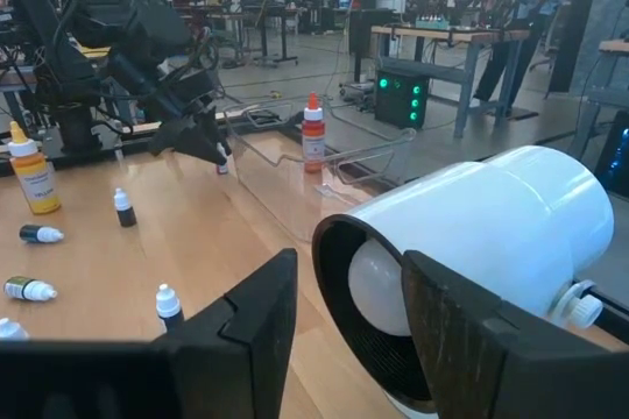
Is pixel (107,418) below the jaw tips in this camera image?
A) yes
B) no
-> A)
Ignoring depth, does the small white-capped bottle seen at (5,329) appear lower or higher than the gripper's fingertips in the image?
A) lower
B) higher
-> A)
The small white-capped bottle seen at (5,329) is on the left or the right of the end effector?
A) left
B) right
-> A)
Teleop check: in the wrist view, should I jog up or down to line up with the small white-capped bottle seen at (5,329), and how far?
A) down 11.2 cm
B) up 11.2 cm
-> A)
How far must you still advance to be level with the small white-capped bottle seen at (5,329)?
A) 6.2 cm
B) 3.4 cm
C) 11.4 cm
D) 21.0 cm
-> C)
